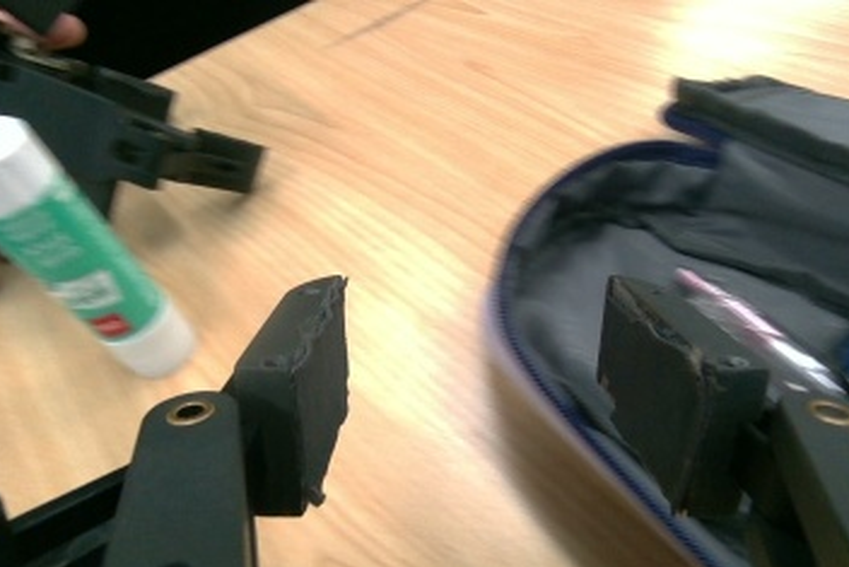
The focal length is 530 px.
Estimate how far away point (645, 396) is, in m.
0.08
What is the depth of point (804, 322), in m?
0.17
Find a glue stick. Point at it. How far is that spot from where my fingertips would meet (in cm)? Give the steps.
Where the fingertips would meet: pixel (474, 319), depth ≈ 11.2 cm
Glue stick: pixel (54, 242), depth ≈ 14.3 cm
Ahead = object depth - fingertip depth = 14.3 - 11.2 = 3.1 cm
Right of the fingertips ≈ -11.3 cm
Down from the fingertips ≈ -1.9 cm
Distance = sqrt(ahead^2 + right^2 + down^2) = sqrt(3.1^2 + (-11.3)^2 + (-1.9)^2) = 11.9 cm
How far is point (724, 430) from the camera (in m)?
0.07
